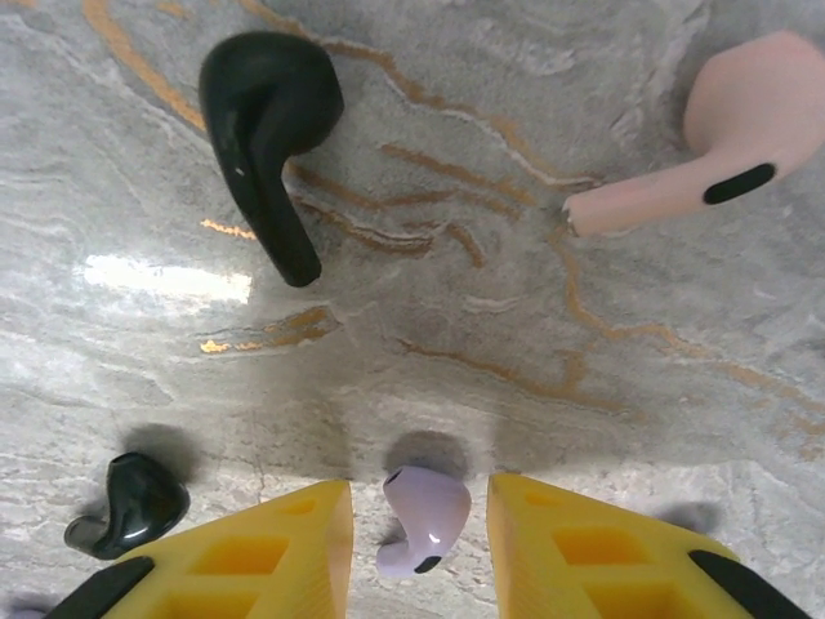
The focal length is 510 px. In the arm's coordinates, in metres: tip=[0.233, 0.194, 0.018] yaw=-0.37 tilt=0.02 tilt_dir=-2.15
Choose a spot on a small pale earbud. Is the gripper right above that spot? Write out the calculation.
Small pale earbud: at (431, 502)
Spot straight below the gripper: (420, 500)
Error right in the picture ≈ 0.002 m
Error up in the picture ≈ 0.000 m
Picture right, in the arm's axes = (cos(yaw), sin(yaw)) = (cos(-0.37), sin(-0.37)) = (0.932, -0.362)
Picture up, in the arm's axes = (-sin(yaw), cos(yaw)) = (0.362, 0.932)
Move = error right × picture right + error up × picture up = 0.002 × (0.932, -0.362) + 0.000 × (0.362, 0.932) = (0.002, -0.001) m
Goal = tip + move = (0.233, 0.194) + (0.002, -0.001) = (0.235, 0.193) m
Distance to move = √(0.002² + (-0.001)²) = 0.002 m
Lined up (within 0.02 m)? 0.002 < 0.02, so yes
